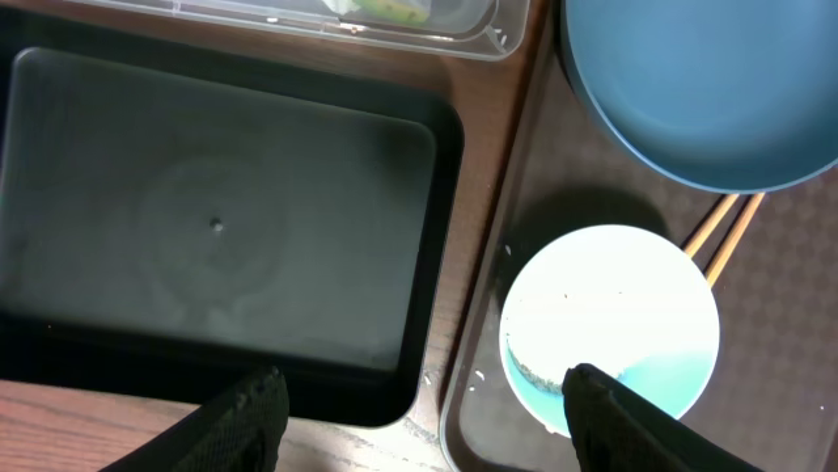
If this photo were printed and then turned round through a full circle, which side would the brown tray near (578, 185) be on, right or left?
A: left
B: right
B

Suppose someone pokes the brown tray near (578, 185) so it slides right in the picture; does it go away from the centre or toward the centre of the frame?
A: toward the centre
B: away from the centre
B

